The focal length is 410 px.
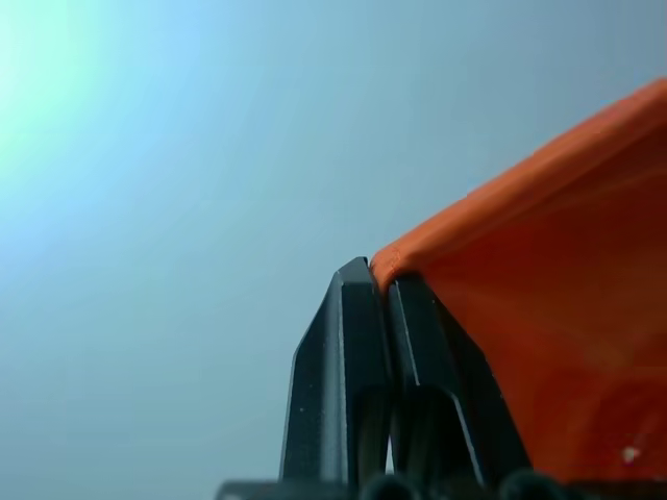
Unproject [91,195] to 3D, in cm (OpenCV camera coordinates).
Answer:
(-27.8, -6.4, 46.4)

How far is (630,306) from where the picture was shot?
0.124 meters

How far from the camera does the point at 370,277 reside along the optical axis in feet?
0.280

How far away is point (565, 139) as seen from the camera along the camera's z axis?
0.281 feet

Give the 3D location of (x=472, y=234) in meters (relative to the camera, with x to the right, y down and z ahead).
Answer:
(0.028, -0.003, 0.083)

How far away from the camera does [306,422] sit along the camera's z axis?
0.210ft

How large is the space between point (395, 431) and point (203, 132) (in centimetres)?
44.4

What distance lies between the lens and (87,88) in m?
0.464

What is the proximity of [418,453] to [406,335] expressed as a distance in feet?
0.065

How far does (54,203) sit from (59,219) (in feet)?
0.063

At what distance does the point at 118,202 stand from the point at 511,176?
472 millimetres

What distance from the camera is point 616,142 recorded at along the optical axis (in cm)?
8.2

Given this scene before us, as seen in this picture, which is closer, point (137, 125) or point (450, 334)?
point (450, 334)

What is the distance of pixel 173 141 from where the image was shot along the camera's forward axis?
1.493ft

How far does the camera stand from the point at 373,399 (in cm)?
6.0

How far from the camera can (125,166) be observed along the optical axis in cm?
46.0

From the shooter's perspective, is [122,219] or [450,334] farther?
[122,219]

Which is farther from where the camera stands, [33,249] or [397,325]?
[33,249]

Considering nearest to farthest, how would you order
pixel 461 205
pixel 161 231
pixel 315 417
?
pixel 315 417 < pixel 461 205 < pixel 161 231

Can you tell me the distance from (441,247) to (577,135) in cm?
3.7

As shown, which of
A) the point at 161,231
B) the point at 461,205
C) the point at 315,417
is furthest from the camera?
the point at 161,231

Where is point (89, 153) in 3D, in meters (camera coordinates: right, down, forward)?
(-0.281, -0.112, 0.463)
